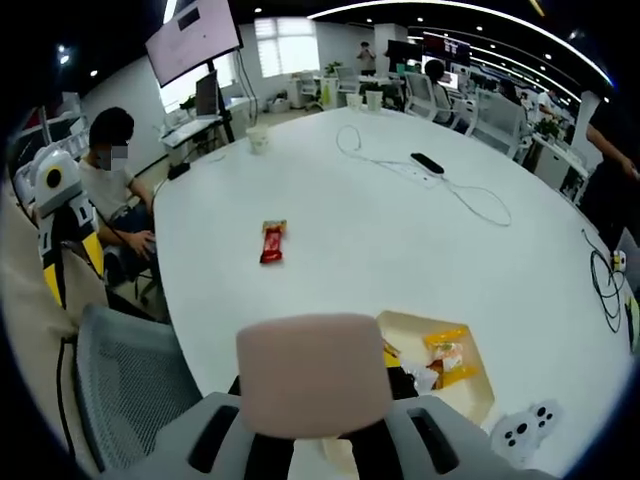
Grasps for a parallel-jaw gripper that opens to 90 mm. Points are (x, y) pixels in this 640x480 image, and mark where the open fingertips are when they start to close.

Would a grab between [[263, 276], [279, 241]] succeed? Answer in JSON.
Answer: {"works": false, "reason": "finger_hits_object"}

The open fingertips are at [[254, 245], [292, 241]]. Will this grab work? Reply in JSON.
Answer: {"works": true}

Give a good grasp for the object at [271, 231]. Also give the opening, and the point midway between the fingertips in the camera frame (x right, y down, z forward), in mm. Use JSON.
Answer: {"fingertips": [[259, 244], [287, 242]], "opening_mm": 49, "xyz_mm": [-85, -8, 348]}

